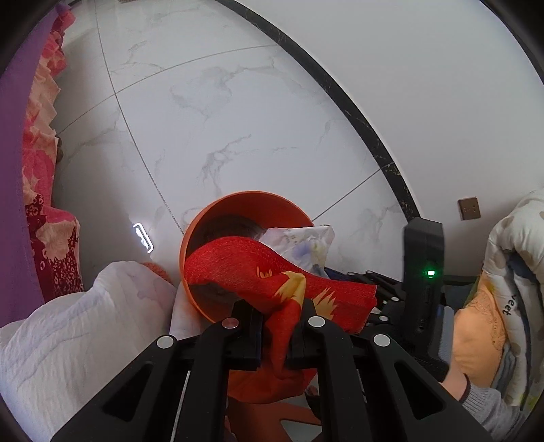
For this image, determine the depth of the spot at <370, 193>. (Unit: metres)
Answer:
Approximately 0.752 m
please estimate depth for the spot at <419, 143>
(Unit: metres)
Answer:
Approximately 0.583 m
please estimate depth for the spot at <218, 174>
(Unit: metres)
Answer:
Approximately 0.574 m
Say which is nearer to the lens: the spot at <102, 299> or the spot at <286, 129>.
Answer:
The spot at <102, 299>
how far the spot at <137, 84> from the spot at <102, 299>
(Unit: metres)
Answer:
Approximately 0.783 m
How far is the spot at <419, 143> to the spot at <286, 129>, in metres?
Answer:
Approximately 0.506 m
